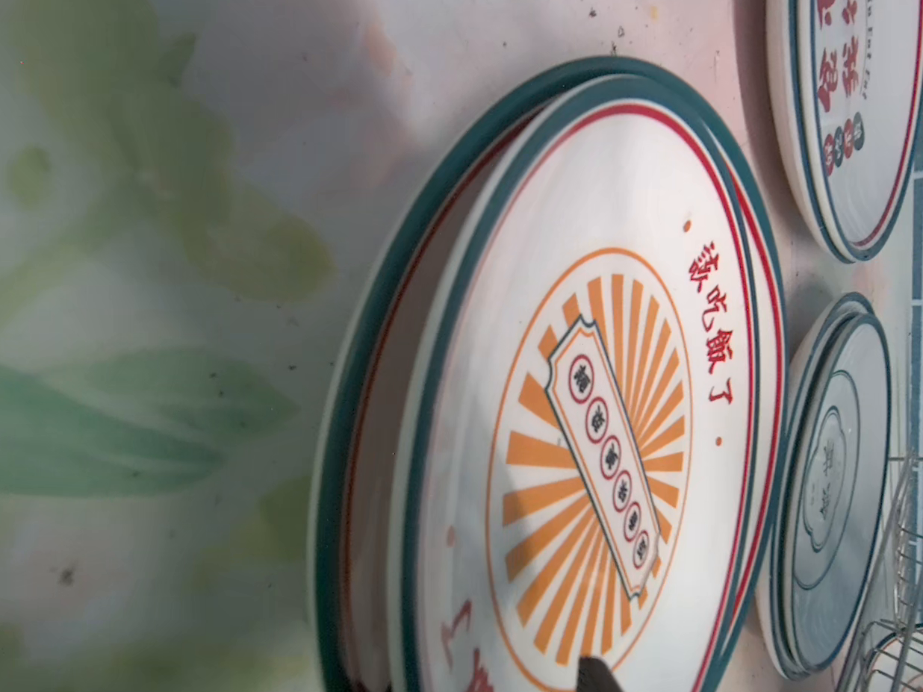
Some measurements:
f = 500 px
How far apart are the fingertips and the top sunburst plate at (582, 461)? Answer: 6 cm
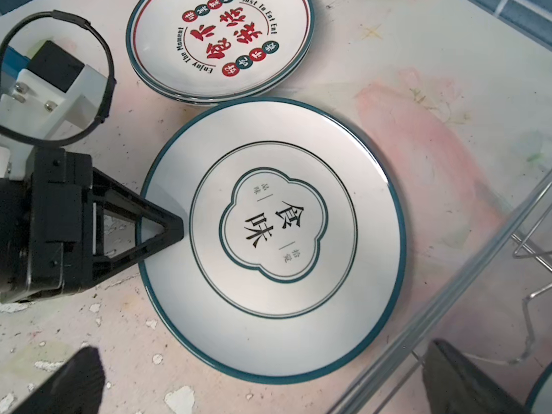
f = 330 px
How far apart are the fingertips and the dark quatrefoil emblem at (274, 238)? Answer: 18 cm
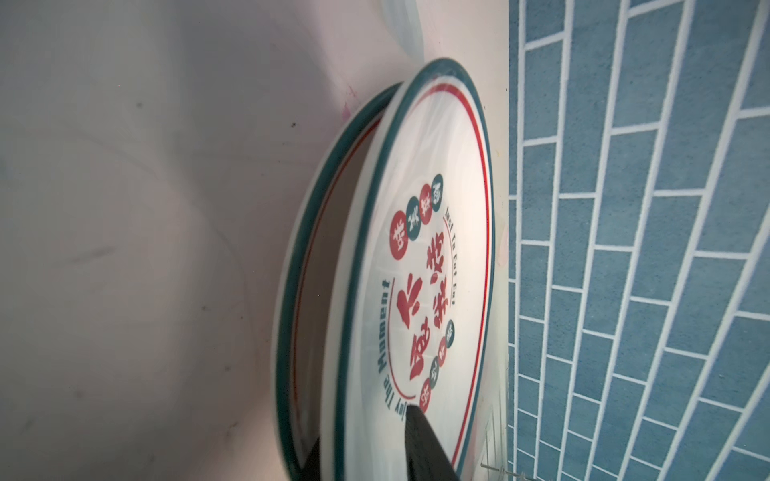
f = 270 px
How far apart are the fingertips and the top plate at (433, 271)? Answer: 9 cm
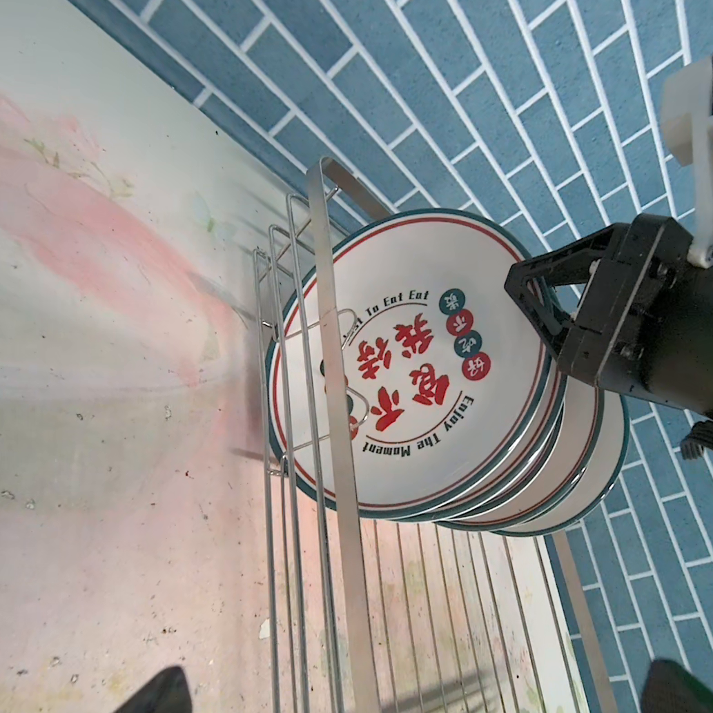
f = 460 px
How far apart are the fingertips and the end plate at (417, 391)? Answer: 23 cm
